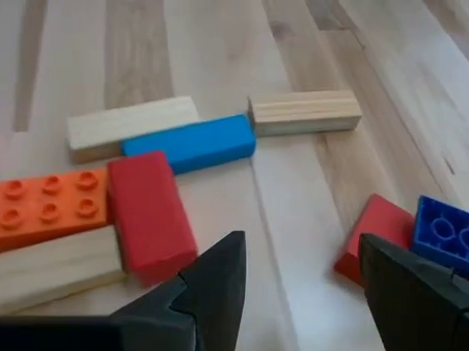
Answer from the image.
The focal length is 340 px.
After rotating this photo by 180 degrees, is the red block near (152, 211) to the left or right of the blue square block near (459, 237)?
Right.
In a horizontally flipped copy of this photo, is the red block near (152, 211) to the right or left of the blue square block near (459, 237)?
Right.
